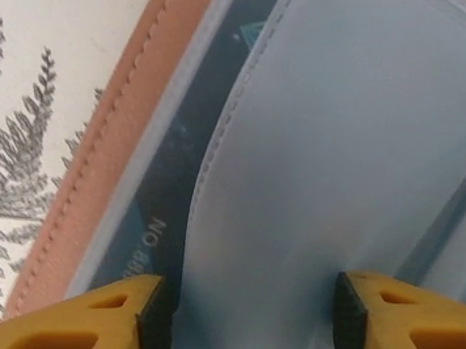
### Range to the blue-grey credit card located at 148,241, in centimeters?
10 cm.

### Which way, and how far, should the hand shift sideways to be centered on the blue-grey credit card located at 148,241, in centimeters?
2 cm to the left.

